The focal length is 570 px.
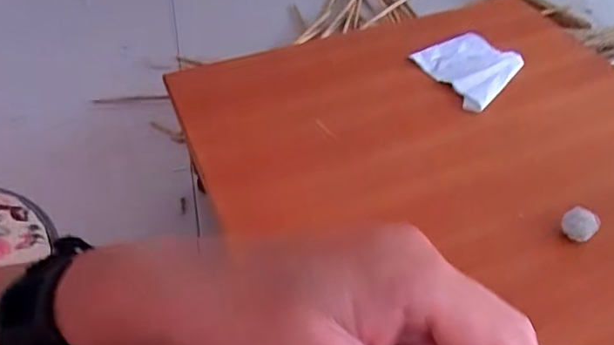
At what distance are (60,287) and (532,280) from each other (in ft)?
1.77

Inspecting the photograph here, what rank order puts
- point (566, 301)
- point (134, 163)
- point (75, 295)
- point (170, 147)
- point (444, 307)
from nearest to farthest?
point (444, 307), point (75, 295), point (566, 301), point (170, 147), point (134, 163)

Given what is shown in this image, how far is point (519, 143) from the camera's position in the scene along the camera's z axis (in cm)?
76.5

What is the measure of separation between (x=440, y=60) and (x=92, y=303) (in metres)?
0.80

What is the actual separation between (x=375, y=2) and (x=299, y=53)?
0.72 metres

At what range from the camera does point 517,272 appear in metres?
0.64

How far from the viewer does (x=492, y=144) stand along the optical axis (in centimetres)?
77.0

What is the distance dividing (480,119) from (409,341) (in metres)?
0.67

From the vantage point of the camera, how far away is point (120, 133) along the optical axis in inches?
51.82

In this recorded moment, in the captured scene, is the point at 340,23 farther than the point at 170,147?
Yes

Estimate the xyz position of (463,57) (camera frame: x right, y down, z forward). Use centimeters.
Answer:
(25.4, -18.5, 92.1)

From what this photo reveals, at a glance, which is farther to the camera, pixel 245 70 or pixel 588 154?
pixel 245 70

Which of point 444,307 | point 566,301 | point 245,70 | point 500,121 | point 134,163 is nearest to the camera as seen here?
point 444,307

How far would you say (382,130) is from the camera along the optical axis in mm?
790

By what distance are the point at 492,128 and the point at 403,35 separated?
0.24 meters

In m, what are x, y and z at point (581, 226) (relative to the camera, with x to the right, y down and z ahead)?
(0.312, 0.061, 0.645)

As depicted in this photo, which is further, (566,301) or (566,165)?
(566,165)

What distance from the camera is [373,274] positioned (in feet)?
0.56

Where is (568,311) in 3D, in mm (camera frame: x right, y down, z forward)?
(276, 147, 599)

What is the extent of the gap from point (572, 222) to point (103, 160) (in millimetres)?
1114

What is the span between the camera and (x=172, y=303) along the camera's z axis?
0.19 metres

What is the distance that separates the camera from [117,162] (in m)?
1.40

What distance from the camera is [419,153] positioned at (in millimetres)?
760
